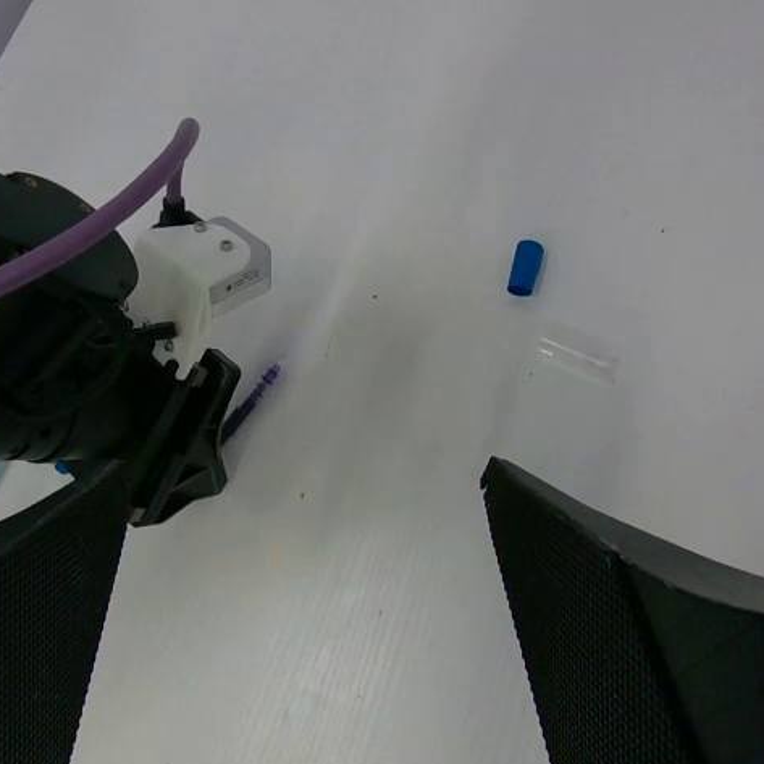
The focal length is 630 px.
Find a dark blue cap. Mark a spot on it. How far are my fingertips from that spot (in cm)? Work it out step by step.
Where the fingertips would meet: pixel (304, 477), depth ≈ 14.9 cm
Dark blue cap: pixel (525, 267), depth ≈ 37.0 cm
Ahead = object depth - fingertip depth = 37.0 - 14.9 = 22.1 cm
Right of the fingertips ≈ 12.7 cm
Down from the fingertips ≈ -9.3 cm
Straight-line distance = √(ahead² + right² + down²) = √(22.1² + 12.7² + (-9.3)²) = 27.1 cm
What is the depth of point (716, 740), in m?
0.067
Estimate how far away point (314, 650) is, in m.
0.352
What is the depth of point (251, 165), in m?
0.497
